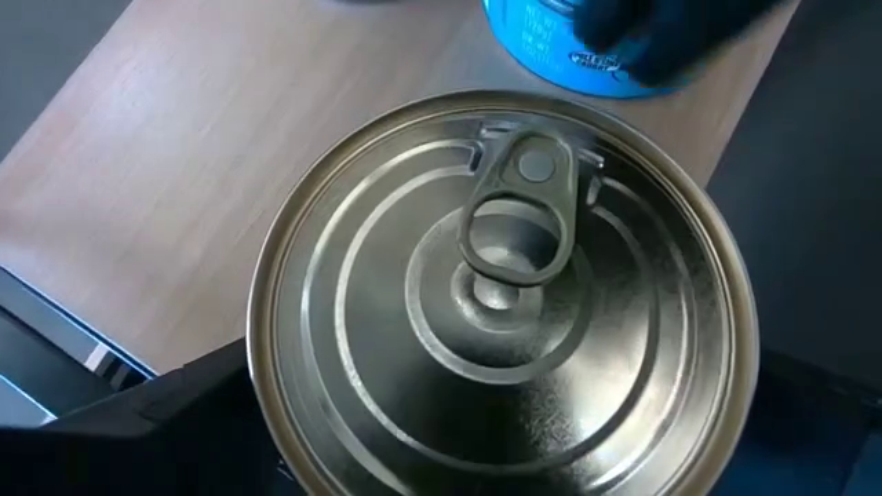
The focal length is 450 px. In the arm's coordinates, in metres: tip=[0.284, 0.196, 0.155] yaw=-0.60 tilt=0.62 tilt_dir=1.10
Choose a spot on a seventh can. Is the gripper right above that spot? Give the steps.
Seventh can: pixel (503, 298)
Where the gripper would land: (486, 330)
Gap right in the picture ≈ 0.003 m
Gap up in the picture ≈ 0.002 m
Picture right, in the arm's axes = (cos(yaw), sin(yaw)) = (cos(-0.60), sin(-0.60)) = (0.825, -0.565)
Picture up, in the arm's axes = (-sin(yaw), cos(yaw)) = (0.565, 0.825)
Move = gap right × picture right + gap up × picture up = 0.003 × (0.825, -0.565) + 0.002 × (0.565, 0.825) = (0.004, 0.000) m
New position = tip + move = (0.284, 0.196) + (0.004, 0.000) = (0.288, 0.196) m
Distance to move = √(0.004² + 0.000²) = 0.004 m
Lined up (within 0.02 m)? 0.004 < 0.02, so yes
